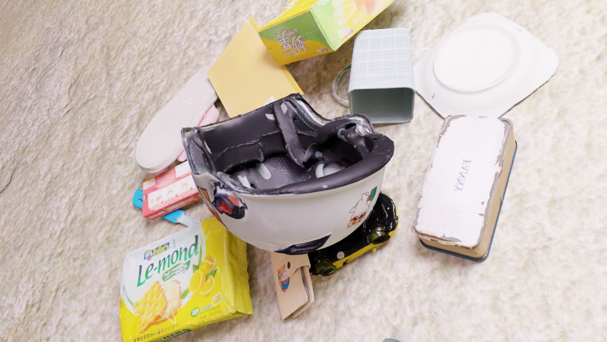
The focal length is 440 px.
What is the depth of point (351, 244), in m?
0.57
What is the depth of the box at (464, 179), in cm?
53.3
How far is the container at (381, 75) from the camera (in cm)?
63.3
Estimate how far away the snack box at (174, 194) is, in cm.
78.2
